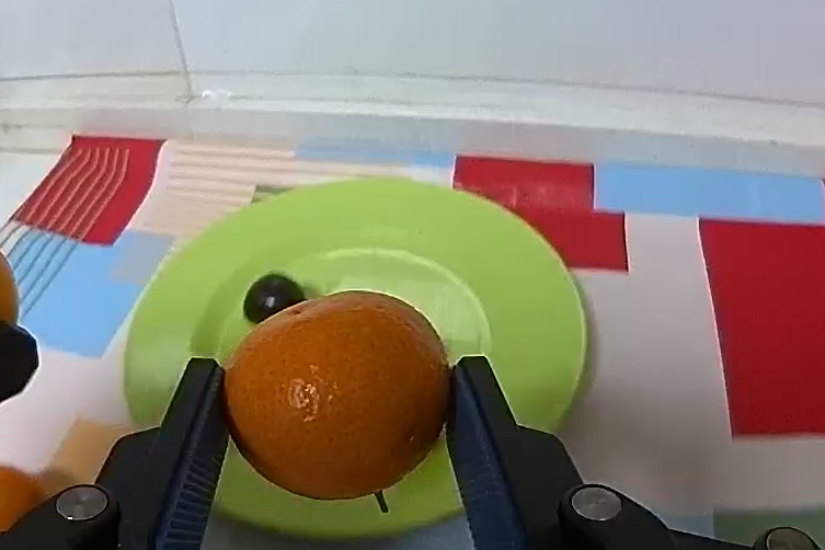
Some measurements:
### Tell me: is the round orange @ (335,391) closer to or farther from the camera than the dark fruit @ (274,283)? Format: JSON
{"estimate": "closer"}

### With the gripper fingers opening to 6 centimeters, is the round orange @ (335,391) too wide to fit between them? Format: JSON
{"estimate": false}

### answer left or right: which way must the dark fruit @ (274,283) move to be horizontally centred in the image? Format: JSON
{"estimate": "right"}

